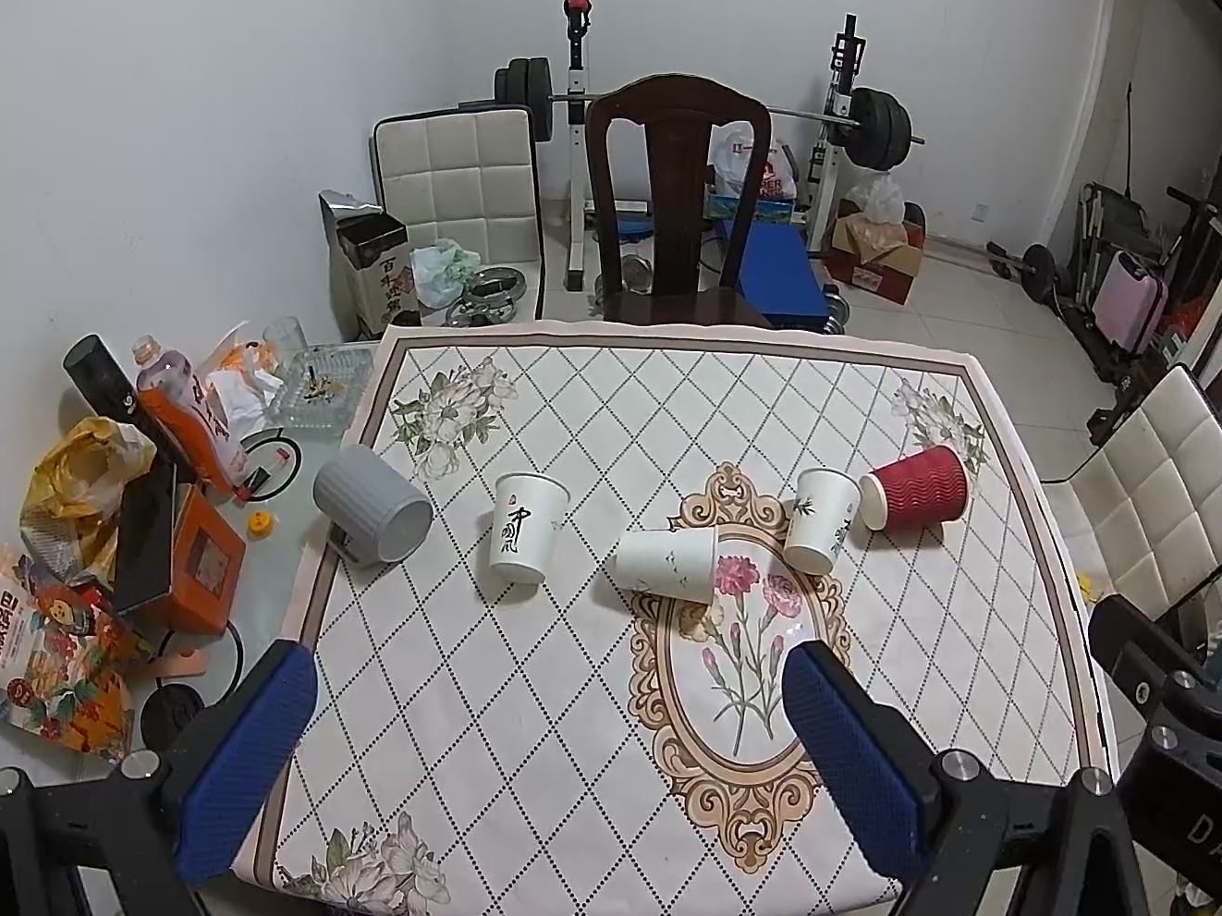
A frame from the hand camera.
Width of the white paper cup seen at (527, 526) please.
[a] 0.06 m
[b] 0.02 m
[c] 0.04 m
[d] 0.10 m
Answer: a
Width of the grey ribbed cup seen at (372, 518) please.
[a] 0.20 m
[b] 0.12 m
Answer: b
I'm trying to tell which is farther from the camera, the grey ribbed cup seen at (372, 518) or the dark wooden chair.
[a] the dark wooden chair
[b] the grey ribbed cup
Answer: a
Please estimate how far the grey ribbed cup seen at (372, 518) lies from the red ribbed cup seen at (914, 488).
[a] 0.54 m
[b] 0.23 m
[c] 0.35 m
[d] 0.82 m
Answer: a
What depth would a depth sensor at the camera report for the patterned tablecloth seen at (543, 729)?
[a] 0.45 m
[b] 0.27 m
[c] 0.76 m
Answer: a
